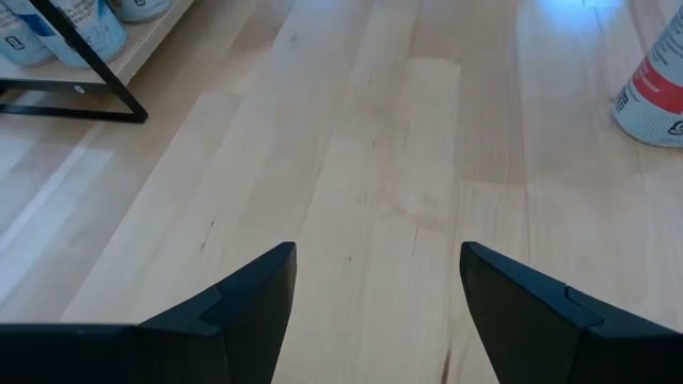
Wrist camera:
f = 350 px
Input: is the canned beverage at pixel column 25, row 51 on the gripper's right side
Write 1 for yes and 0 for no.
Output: 0
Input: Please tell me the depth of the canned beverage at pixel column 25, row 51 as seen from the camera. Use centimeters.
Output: 28.6
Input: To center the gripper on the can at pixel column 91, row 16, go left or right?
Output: left
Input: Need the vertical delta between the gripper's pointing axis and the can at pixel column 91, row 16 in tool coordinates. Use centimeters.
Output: up 9.5
